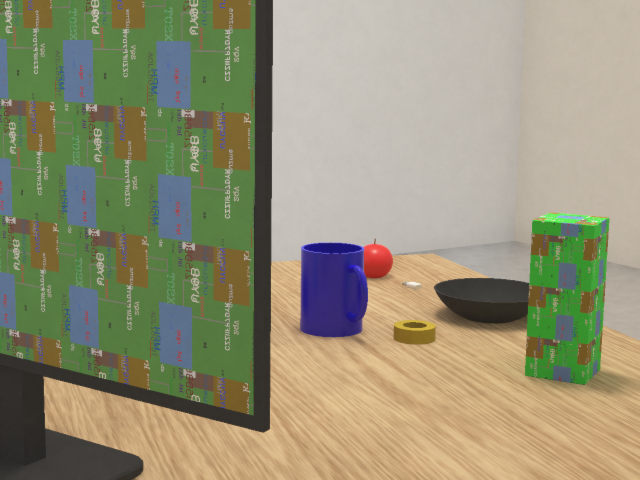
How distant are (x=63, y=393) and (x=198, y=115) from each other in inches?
20.62

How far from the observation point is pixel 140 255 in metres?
0.84

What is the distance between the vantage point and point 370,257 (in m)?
1.80

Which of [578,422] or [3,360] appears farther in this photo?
[578,422]

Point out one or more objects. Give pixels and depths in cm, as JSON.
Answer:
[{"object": "mug", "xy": [332, 289], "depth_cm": 144.0}]

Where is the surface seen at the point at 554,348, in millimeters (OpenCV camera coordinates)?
(272, 126, 1270)

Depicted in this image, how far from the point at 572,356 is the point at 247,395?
0.58m

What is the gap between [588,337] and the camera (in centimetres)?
125.1

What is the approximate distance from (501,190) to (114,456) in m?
4.82

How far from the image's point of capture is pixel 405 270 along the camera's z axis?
6.224 ft

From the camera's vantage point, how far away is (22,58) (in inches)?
34.79

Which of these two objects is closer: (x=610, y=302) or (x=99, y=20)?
(x=99, y=20)

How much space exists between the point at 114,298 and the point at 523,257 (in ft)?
15.04

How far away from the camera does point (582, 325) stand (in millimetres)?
1250

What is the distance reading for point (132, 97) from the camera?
32.38 inches

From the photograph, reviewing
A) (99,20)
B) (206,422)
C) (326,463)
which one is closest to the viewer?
(99,20)

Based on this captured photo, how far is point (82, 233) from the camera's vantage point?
87.2cm

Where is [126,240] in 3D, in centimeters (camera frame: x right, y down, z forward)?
(-15.0, 0.0, 84.6)
